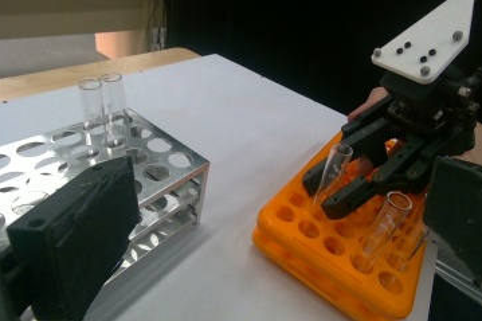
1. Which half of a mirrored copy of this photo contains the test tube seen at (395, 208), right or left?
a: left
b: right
a: left
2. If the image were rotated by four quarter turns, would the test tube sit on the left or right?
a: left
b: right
b: right
